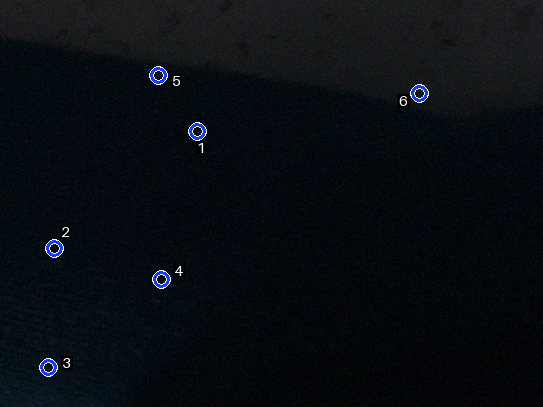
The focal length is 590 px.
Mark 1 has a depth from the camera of 3 in.
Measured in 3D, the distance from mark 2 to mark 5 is 1 in.
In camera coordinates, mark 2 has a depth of 3 in.
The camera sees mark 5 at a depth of 3 in.
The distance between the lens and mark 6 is 3 in.
